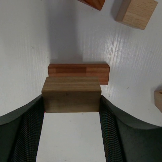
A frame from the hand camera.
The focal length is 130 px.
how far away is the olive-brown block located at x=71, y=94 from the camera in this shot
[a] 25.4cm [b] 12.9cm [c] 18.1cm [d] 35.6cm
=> [b]
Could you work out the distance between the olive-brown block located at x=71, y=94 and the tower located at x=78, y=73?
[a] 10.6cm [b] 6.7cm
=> [b]
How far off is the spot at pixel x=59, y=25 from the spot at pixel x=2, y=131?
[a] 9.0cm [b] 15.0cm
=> [b]
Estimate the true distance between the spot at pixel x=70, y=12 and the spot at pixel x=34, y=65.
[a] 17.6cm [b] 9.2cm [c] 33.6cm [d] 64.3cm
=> [b]
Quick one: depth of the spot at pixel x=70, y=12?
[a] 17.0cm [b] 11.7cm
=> [a]
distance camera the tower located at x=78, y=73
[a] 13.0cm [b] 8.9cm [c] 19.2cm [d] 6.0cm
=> [c]
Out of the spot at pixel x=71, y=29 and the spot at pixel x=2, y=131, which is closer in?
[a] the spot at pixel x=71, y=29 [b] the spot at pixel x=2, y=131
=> [b]
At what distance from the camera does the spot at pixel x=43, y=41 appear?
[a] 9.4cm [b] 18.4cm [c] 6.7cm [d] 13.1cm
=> [b]
